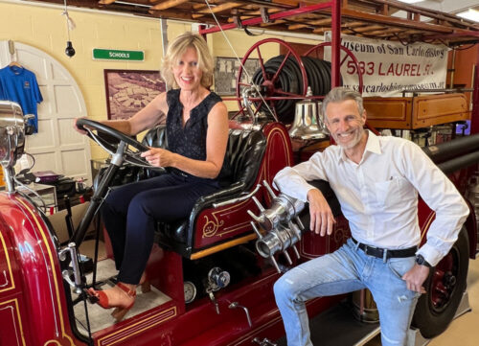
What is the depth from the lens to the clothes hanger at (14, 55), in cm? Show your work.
Edges: (9, 39), (19, 67)
True size parallel to the image plane ~ 40.0 cm
Size in pixels = sqrt((19 - 9)**2 + (67 - 39)**2) = 30 px
Focal length ~ 410 px
Distance from the camera = focal length * true size / size in pixels = 410 * 40.0 / 30 = 546.7 cm
